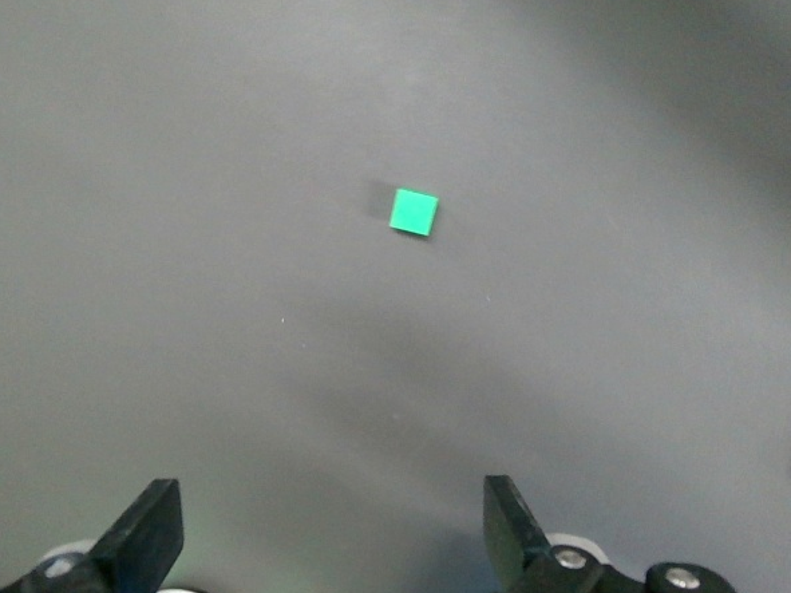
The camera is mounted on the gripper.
[INFO] gripper tip distance to the green cube at pixel (414, 213): 346 millimeters
